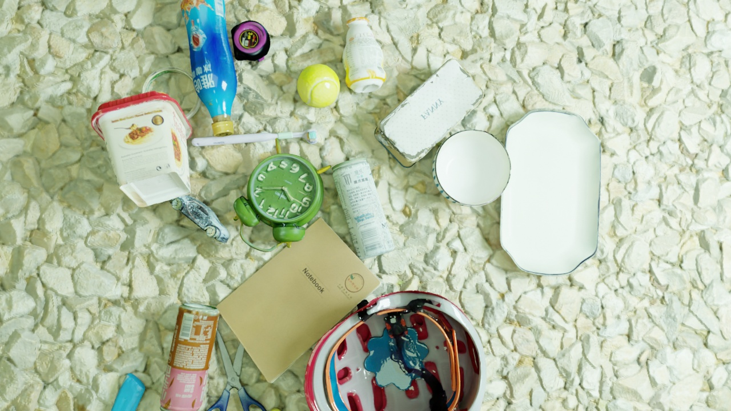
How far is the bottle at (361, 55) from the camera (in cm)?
80.6
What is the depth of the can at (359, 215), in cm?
78.9
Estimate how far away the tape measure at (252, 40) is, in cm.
80.3
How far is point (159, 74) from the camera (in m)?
0.79
